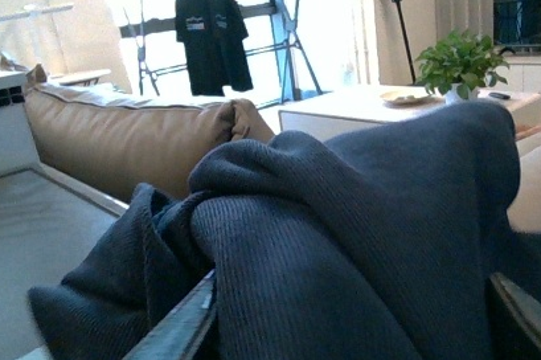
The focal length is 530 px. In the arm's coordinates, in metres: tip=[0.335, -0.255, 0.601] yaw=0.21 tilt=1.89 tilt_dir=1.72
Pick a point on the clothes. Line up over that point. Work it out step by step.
Clothes: at (353, 302)
Spot straight below the gripper: (352, 286)
Error right in the picture: about -0.001 m
Error up in the picture: about -0.019 m
Picture right, in the arm's axes = (cos(yaw), sin(yaw)) = (cos(0.21), sin(0.21)) = (0.978, 0.208)
Picture up, in the arm's axes = (-sin(yaw), cos(yaw)) = (-0.208, 0.978)
Move = error right * picture right + error up * picture up = -0.001 * (0.978, 0.208) + (-0.019) * (-0.208, 0.978) = (0.003, -0.019) m
Target = tip + move = (0.335, -0.255) + (0.003, -0.019) = (0.338, -0.274) m
Length of the move = sqrt(0.003^2 + (-0.019)^2) = 0.019 m
Lined up to begin with (within 0.02 m)? 0.019 < 0.02, so yes
